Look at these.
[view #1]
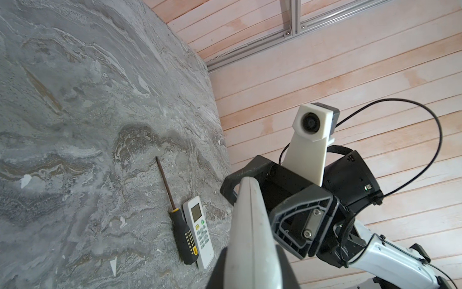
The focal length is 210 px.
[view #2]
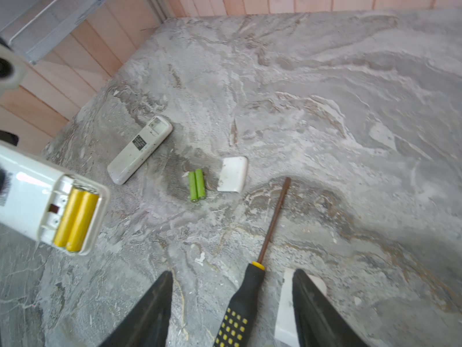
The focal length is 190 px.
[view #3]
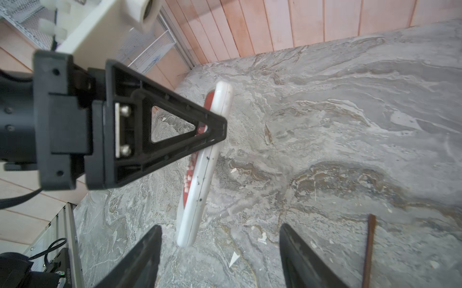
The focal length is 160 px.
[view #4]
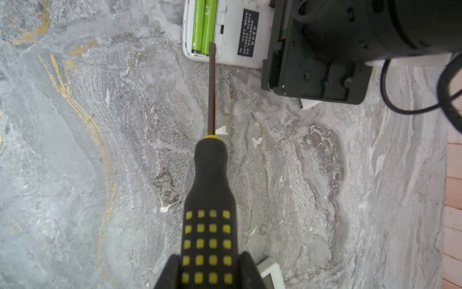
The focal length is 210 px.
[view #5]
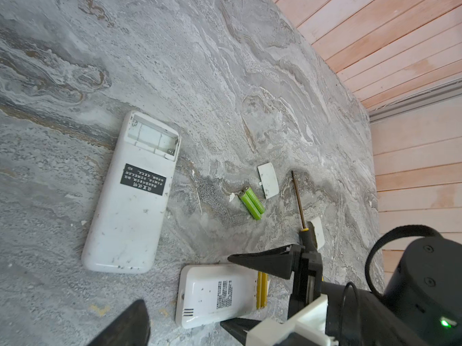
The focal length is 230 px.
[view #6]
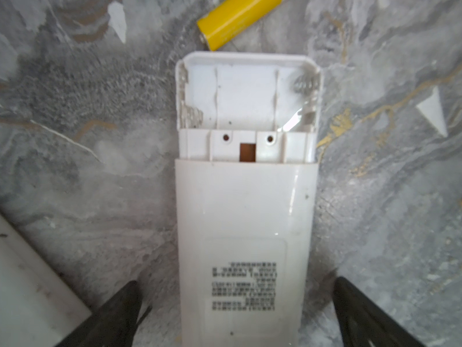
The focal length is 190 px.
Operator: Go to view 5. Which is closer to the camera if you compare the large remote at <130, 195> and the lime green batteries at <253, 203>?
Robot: the large remote
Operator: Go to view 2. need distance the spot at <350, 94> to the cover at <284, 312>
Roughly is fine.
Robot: 25 cm
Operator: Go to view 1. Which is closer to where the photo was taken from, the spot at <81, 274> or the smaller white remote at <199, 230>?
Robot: the spot at <81, 274>
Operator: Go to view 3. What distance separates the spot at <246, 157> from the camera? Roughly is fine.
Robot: 31 cm
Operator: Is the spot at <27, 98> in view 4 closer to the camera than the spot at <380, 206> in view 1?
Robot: yes
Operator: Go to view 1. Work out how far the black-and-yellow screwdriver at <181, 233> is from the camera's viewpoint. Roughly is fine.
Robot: 39 cm
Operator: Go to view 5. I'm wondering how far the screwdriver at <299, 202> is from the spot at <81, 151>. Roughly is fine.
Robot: 31 cm
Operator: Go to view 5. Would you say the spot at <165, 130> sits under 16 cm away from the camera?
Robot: no
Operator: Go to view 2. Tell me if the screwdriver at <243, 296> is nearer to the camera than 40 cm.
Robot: yes
